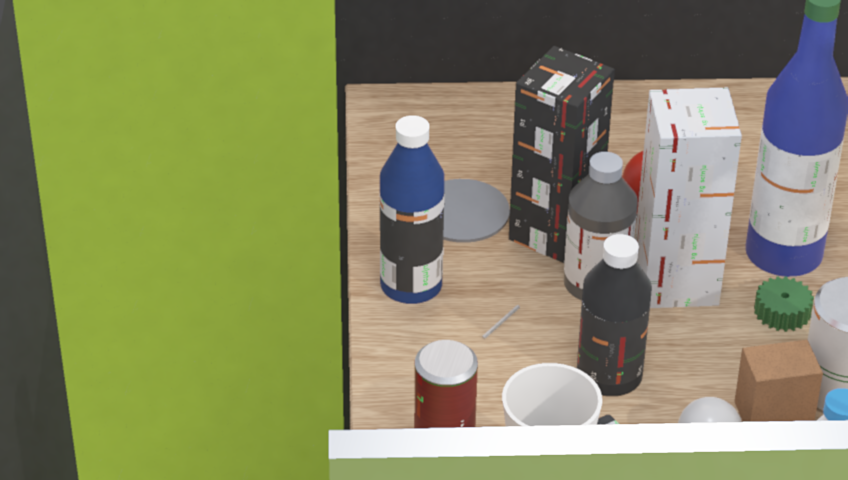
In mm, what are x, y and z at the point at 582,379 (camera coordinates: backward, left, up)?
(-1879, -135, -119)

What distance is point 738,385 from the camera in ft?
6.516

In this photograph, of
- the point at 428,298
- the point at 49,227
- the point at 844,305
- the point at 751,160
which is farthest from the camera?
the point at 49,227

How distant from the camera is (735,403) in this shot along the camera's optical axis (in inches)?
78.83

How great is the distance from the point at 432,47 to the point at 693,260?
0.424 m

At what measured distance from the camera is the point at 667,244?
204.6 cm

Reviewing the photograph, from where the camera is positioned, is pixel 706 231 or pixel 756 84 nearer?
pixel 706 231

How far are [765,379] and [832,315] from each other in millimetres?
81

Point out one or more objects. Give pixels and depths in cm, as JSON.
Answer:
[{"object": "bottle", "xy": [411, 217], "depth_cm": 202.8}]

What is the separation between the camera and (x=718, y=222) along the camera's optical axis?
2.032 metres

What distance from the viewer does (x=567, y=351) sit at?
2.054m

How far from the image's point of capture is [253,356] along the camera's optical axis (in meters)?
3.159

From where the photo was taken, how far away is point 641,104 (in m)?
2.336

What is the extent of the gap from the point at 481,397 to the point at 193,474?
3.473 ft

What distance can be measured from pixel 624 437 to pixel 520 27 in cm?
119.4

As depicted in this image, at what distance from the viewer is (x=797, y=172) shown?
2.049 m

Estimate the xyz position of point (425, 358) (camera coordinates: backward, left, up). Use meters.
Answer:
(-1.853, -0.001, -0.099)

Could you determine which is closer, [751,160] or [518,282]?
[518,282]
